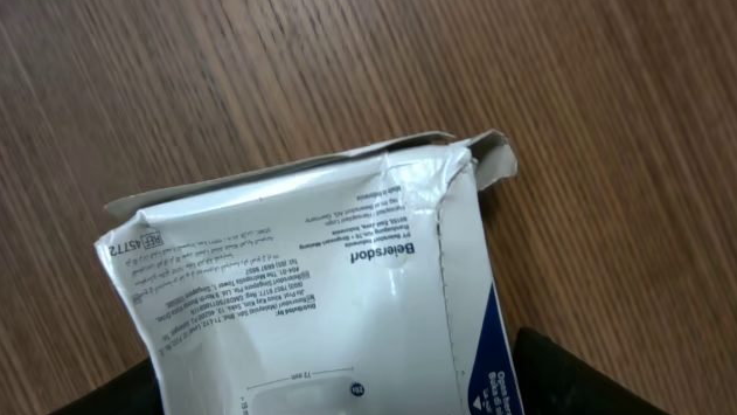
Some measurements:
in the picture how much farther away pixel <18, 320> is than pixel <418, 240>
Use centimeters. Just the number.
2.8
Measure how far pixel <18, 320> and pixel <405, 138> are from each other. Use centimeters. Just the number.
11.4
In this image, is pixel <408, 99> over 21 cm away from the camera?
no
